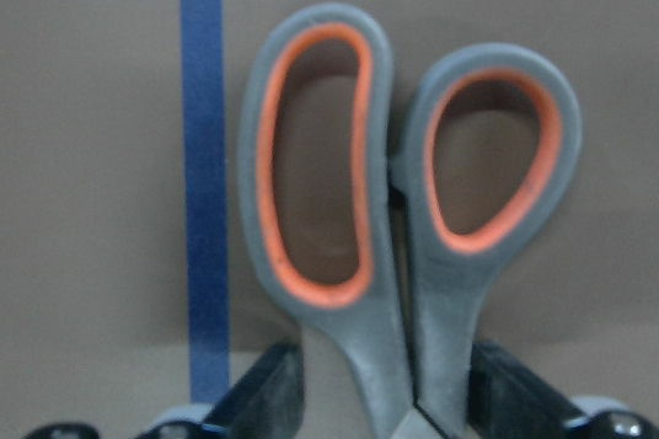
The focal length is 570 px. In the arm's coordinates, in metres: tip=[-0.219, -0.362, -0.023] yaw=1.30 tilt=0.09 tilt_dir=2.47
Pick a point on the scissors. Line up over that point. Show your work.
Scissors: pixel (414, 400)
Where the gripper would land: (379, 364)
Offset right in the image ≈ 0.006 m
Offset up in the image ≈ 0.003 m
Image right, in the arm's axes = (cos(yaw), sin(yaw)) = (cos(1.30), sin(1.30)) = (0.267, 0.964)
Image up, in the arm's axes = (-sin(yaw), cos(yaw)) = (-0.964, 0.267)
Move = offset right × image right + offset up × image up = 0.006 × (0.267, 0.964) + 0.003 × (-0.964, 0.267) = (-0.001, 0.007) m
Goal = tip + move = (-0.219, -0.362) + (-0.001, 0.007) = (-0.220, -0.355) m
Length of the move = √((-0.001)² + 0.007²) = 0.007 m
Lined up already (within 0.02 m)? 0.007 < 0.02, so yes
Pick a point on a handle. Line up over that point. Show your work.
Handle: pixel (455, 267)
Where the gripper would land: (379, 364)
Offset right in the image ≈ 0.016 m
Offset up in the image ≈ 0.033 m
Image right, in the arm's axes = (cos(yaw), sin(yaw)) = (cos(1.30), sin(1.30)) = (0.267, 0.964)
Image up, in the arm's axes = (-sin(yaw), cos(yaw)) = (-0.964, 0.267)
Move = offset right × image right + offset up × image up = 0.016 × (0.267, 0.964) + 0.033 × (-0.964, 0.267) = (-0.028, 0.024) m
Goal = tip + move = (-0.219, -0.362) + (-0.028, 0.024) = (-0.247, -0.338) m
Length of the move = √((-0.028)² + 0.024²) = 0.037 m
Lined up already (within 0.02 m)? 0.037 ≥ 0.02, so no
